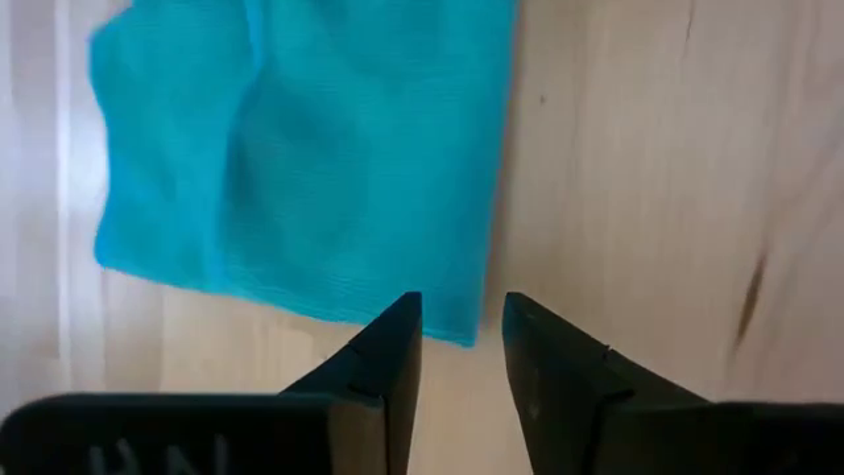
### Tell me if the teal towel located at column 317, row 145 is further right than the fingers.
No.

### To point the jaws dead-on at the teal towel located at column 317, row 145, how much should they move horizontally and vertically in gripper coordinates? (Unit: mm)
Left by 52 millimetres, up by 34 millimetres.

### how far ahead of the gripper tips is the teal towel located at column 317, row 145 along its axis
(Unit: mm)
About 68 millimetres.

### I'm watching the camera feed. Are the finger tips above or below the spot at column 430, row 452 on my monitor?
Above.

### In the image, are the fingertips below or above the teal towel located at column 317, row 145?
Below.

